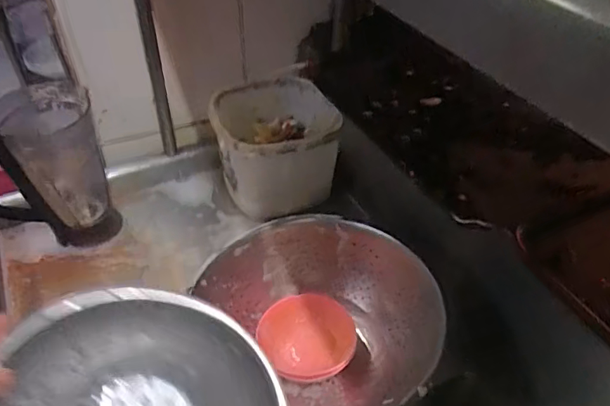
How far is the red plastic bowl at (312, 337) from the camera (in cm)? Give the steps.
Endpoints: (255, 337), (357, 337)
Actual size ≈ 14.8 cm
Size in pixels = 357 − 255 = 102 px
Focal length ≈ 510 px
Distance from the camera = focal length × actual size ÷ size in pixels = 510 × 14.8 ÷ 102 = 74.0 cm
